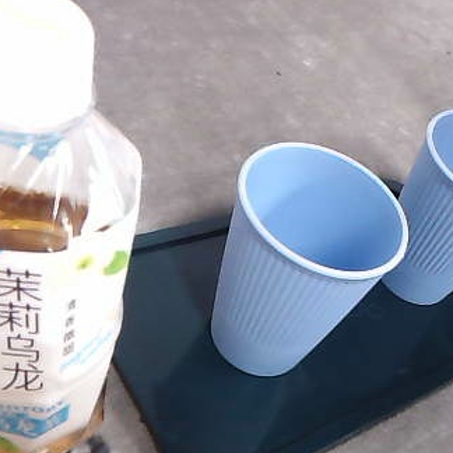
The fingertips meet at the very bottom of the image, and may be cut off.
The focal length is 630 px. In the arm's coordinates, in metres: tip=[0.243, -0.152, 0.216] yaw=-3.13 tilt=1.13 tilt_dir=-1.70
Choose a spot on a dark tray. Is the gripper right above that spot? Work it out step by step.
Dark tray: pixel (229, 429)
Where the gripper would land: below the picture
Offset right in the picture ≈ 0.008 m
Offset up in the picture ≈ 0.112 m
Picture right, in the arm's axes = (cos(yaw), sin(yaw)) = (cos(-3.13), sin(-3.13)) = (-1.000, -0.012)
Picture up, in the arm's axes = (-sin(yaw), cos(yaw)) = (0.012, -1.000)
Move = offset right * picture right + offset up * picture up = 0.008 * (-1.000, -0.012) + 0.112 * (0.012, -1.000) = (-0.007, -0.112) m
Goal = tip + move = (0.243, -0.152) + (-0.007, -0.112) = (0.236, -0.264) m
Length of the move = sqrt((-0.007)^2 + (-0.112)^2) = 0.112 m
Lined up (within 0.02 m)? 0.112 >= 0.02, so no
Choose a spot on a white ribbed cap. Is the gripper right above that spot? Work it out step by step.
White ribbed cap: pixel (18, 39)
Where the gripper would land: below the picture
Offset right in the picture ≈ -0.074 m
Offset up in the picture ≈ 0.069 m
Picture right, in the arm's axes = (cos(yaw), sin(yaw)) = (cos(-3.13), sin(-3.13)) = (-1.000, -0.012)
Picture up, in the arm's axes = (-sin(yaw), cos(yaw)) = (0.012, -1.000)
Move = offset right * picture right + offset up * picture up = -0.074 * (-1.000, -0.012) + 0.069 * (0.012, -1.000) = (0.075, -0.068) m
Goal = tip + move = (0.243, -0.152) + (0.075, -0.068) = (0.318, -0.220) m
Length of the move = sqrt(0.075^2 + (-0.068)^2) = 0.101 m
Lined up (within 0.02 m)? 0.101 >= 0.02, so no
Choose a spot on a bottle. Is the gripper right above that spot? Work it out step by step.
Bottle: pixel (10, 179)
Where the gripper would land: below the picture
Offset right in the picture ≈ -0.075 m
Offset up in the picture ≈ 0.061 m
Picture right, in the arm's axes = (cos(yaw), sin(yaw)) = (cos(-3.13), sin(-3.13)) = (-1.000, -0.012)
Picture up, in the arm's axes = (-sin(yaw), cos(yaw)) = (0.012, -1.000)
Move = offset right * picture right + offset up * picture up = -0.075 * (-1.000, -0.012) + 0.061 * (0.012, -1.000) = (0.076, -0.060) m
Goal = tip + move = (0.243, -0.152) + (0.076, -0.060) = (0.319, -0.212) m
Length of the move = sqrt(0.076^2 + (-0.060)^2) = 0.097 m
Lined up (within 0.02 m)? 0.097 >= 0.02, so no
